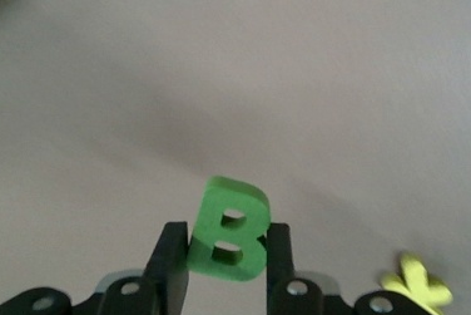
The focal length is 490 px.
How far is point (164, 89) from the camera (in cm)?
21.6
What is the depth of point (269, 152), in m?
0.218
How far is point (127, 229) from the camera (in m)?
0.229
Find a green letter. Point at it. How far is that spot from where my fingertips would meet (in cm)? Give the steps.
Where the fingertips would meet: at (225, 269), depth ≈ 16.4 cm
Green letter: at (233, 221), depth ≈ 15.6 cm
Forward = object depth - fingertip depth = 15.6 - 16.4 = -0.8 cm
Right of the fingertips ≈ 0.3 cm
Down from the fingertips ≈ -1.9 cm
Straight-line distance = sqrt(forward^2 + right^2 + down^2) = sqrt((-0.8)^2 + 0.3^2 + (-1.9)^2) = 2.1 cm
